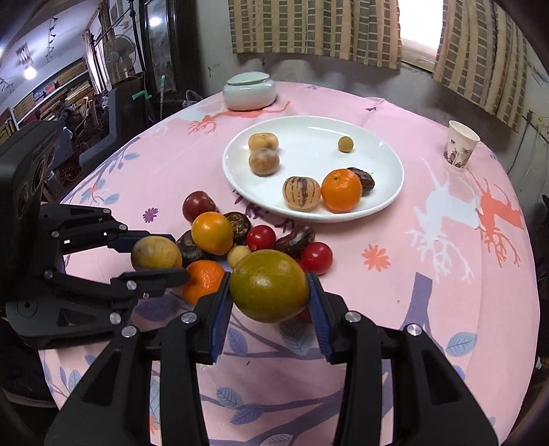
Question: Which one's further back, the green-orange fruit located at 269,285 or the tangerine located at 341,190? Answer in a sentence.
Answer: The tangerine is deeper.

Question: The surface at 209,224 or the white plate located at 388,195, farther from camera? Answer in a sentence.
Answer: The white plate located at 388,195 is farther.

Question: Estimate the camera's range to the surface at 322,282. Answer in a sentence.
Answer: The depth is 19 cm.

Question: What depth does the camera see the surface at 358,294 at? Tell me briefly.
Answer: Depth: 18 cm.

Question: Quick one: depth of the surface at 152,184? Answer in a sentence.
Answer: It's roughly 31 cm from the lens.

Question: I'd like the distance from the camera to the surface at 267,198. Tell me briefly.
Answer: Roughly 26 cm.

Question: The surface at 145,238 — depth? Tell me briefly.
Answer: About 14 cm from the camera.

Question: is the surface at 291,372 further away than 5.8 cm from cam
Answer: Yep

